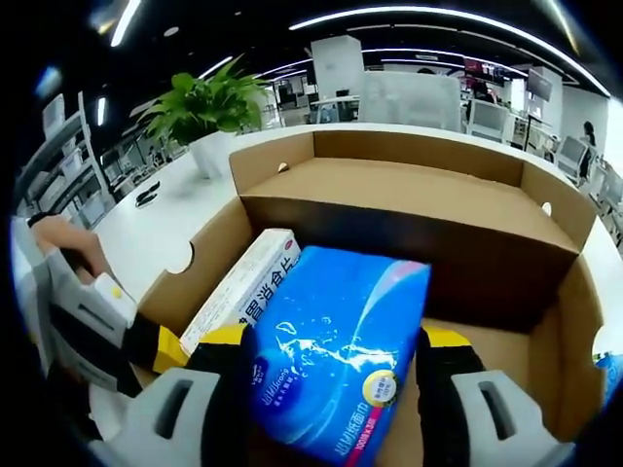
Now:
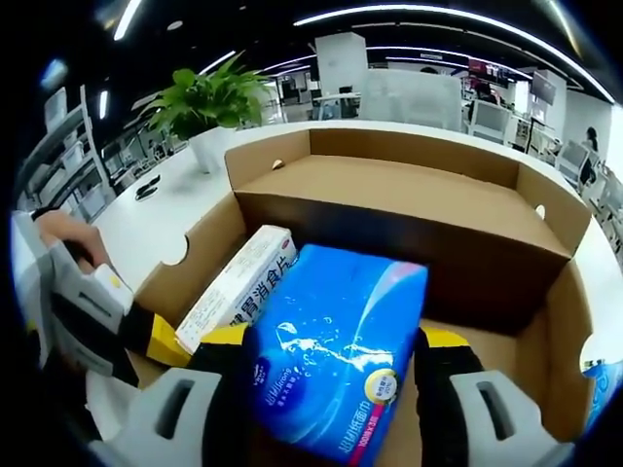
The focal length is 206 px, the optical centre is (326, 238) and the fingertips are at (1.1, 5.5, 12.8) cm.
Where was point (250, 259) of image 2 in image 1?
[253, 262]
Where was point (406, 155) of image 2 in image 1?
[408, 155]
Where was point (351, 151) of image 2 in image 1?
[355, 153]
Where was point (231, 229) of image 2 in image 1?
[237, 233]
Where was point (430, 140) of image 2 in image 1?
[433, 140]
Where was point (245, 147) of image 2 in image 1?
[250, 150]
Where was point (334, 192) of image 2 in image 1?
[339, 193]
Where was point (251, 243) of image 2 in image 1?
[254, 246]
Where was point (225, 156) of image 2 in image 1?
[229, 159]
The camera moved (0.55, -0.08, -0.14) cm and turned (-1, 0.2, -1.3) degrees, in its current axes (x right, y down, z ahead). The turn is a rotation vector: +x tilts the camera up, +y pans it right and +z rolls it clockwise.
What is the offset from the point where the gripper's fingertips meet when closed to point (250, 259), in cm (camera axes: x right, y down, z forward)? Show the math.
In image 1: (253, 262)
Lens distortion: small
Without the rotation = (253, 262) rotated by (1, -0.2, 1.3) degrees = (252, 257)
Parallax in x = 252 - 250 = 2 px, too small to triangulate
Depth ~ 14.1 cm
Right of the camera ~ -5.5 cm
Down from the camera ~ 1.5 cm
Offset = (right, down, depth) - fingertips = (-5.5, 1.5, 14.1) - (1.1, 5.5, 12.8) = (-6.6, -4.0, 1.3) cm
If I closed now, would that point be between the fingertips? no
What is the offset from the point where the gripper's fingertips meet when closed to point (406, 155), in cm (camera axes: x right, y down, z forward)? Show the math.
In image 1: (408, 155)
Lens distortion: too large to triangulate
Depth ~ 22.9 cm
Right of the camera ~ 10.0 cm
Down from the camera ~ -10.5 cm
Offset = (right, down, depth) - fingertips = (10.0, -10.5, 22.9) - (1.1, 5.5, 12.8) = (8.9, -16.0, 10.1) cm
If I closed now, would that point be between the fingertips? no
